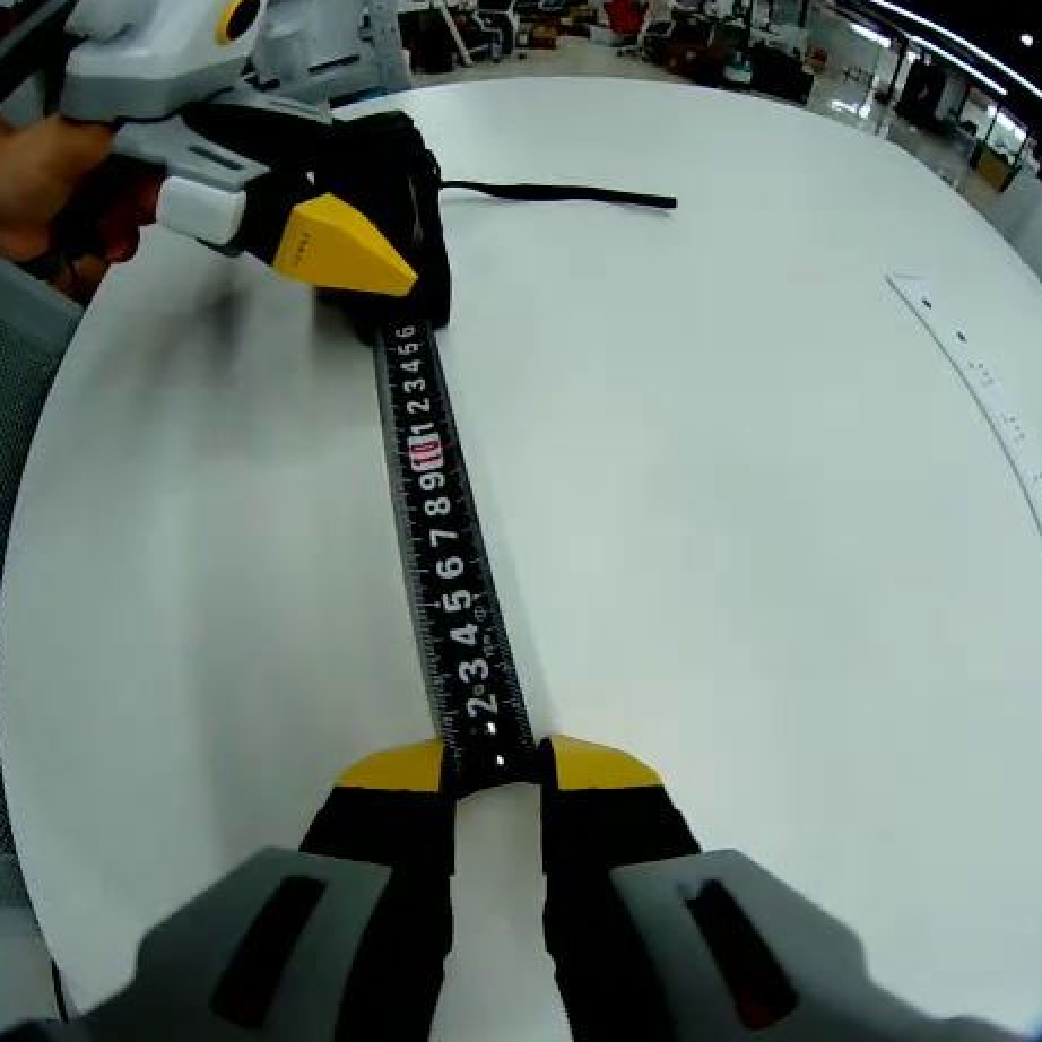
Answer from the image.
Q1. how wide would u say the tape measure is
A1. 2.2 centimeters

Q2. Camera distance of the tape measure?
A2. 11.3 centimeters

